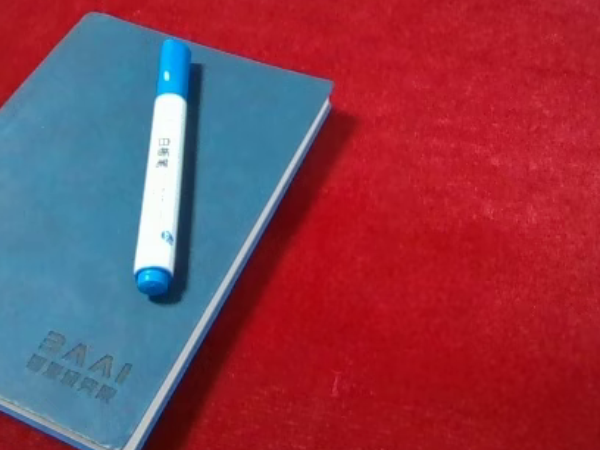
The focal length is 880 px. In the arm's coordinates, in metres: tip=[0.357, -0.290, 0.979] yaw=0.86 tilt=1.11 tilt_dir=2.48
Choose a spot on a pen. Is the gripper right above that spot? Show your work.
Pen: pixel (156, 241)
Going straight down, the gripper lands: below the image
Offset right in the image ≈ -0.078 m
Offset up in the image ≈ 0.164 m
Image right, in the arm's axes = (cos(yaw), sin(yaw)) = (cos(0.86), sin(0.86)) = (0.652, 0.758)
Image up, in the arm's axes = (-sin(yaw), cos(yaw)) = (-0.758, 0.652)
Move = offset right × image right + offset up × image up = -0.078 × (0.652, 0.758) + 0.164 × (-0.758, 0.652) = (-0.175, 0.048) m
Target = tip + move = (0.357, -0.290) + (-0.175, 0.048) = (0.182, -0.242) m
Length of the move = √((-0.175)² + 0.048²) = 0.181 m
Lined up (within 0.02 m)? 0.181 ≥ 0.02, so no
